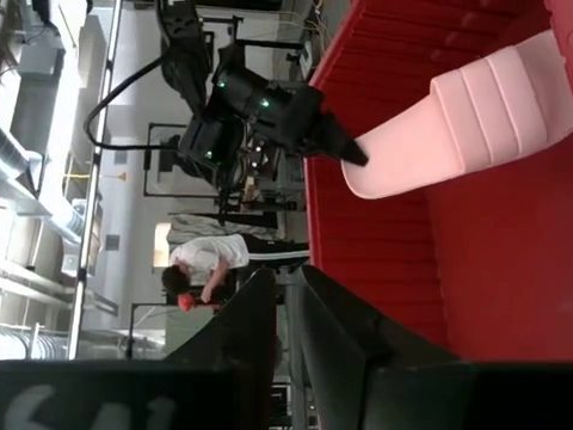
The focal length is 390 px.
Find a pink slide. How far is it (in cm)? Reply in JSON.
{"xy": [498, 111], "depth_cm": 33.4}
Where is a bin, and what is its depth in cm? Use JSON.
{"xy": [485, 256], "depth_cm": 50.9}
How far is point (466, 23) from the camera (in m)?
0.483
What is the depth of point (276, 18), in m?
5.095
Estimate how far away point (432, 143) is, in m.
0.391
